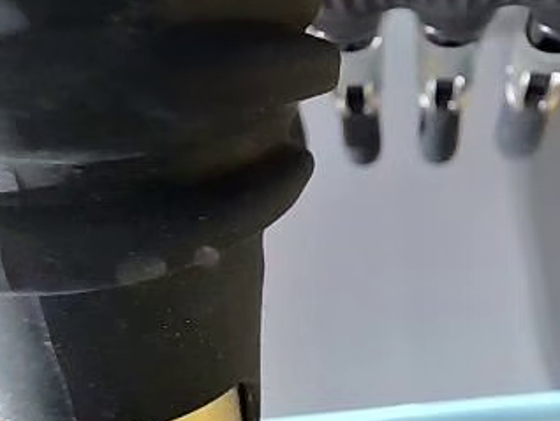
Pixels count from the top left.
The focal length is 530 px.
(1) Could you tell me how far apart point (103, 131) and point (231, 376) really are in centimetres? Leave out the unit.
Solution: 4.1
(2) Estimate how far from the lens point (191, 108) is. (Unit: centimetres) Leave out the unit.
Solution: 6.0
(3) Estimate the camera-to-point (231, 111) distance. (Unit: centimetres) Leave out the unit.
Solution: 6.4
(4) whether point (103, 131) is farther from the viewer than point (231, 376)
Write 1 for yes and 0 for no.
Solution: 0
